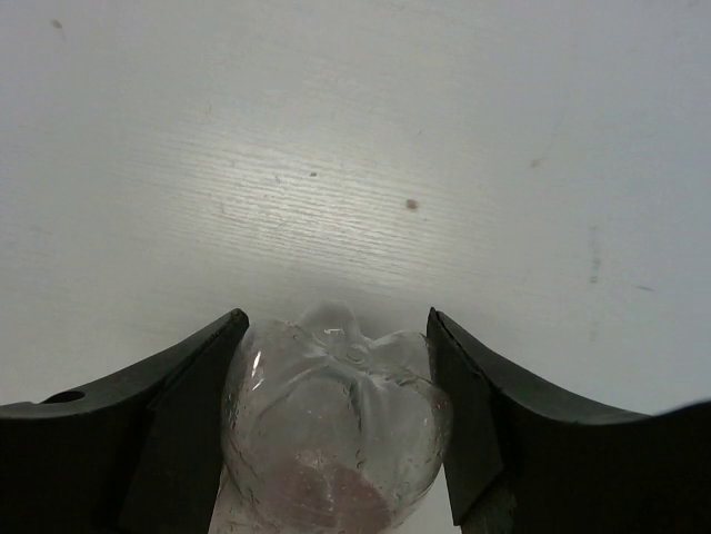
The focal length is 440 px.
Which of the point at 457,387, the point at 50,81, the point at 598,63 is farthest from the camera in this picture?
the point at 598,63

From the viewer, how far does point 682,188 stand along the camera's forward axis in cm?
25.1

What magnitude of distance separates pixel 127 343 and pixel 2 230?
8.6 cm

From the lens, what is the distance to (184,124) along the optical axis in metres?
0.23

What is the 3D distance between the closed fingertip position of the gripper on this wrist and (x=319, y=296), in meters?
0.09

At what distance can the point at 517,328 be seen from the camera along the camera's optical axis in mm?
246

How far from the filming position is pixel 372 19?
0.23m

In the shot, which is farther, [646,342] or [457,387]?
[646,342]

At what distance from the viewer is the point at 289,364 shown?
109 millimetres

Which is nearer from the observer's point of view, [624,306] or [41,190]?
[41,190]

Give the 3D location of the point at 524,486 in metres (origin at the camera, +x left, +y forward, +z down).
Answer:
(-0.026, 0.067, 0.033)

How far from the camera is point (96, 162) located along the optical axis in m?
0.23

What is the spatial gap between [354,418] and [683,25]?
29.7cm

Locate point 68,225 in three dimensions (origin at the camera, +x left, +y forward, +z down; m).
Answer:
(0.151, 0.226, -0.025)

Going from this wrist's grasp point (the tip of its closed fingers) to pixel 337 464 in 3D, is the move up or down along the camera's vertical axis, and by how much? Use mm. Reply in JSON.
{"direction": "down", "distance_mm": 26}

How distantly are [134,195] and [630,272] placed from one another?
0.918 ft

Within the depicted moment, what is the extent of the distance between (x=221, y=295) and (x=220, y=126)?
0.09 metres

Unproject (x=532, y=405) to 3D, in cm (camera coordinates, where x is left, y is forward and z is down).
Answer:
(-2.9, 7.1, 2.2)

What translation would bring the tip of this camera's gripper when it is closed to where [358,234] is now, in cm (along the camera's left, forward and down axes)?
(-0.8, 8.8, -3.8)

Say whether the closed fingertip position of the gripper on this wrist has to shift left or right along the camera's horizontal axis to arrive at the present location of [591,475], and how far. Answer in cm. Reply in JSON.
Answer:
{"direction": "right", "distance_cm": 3.5}

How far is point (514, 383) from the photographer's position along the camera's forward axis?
0.09 meters

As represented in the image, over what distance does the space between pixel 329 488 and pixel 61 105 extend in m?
0.24

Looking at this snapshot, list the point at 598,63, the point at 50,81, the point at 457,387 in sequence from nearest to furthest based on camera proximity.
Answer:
the point at 457,387 → the point at 50,81 → the point at 598,63

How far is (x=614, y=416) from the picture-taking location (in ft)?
0.20

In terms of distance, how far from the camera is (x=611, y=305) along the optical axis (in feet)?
0.82

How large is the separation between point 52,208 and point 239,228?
9.7 centimetres

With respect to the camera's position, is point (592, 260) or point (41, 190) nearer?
point (41, 190)
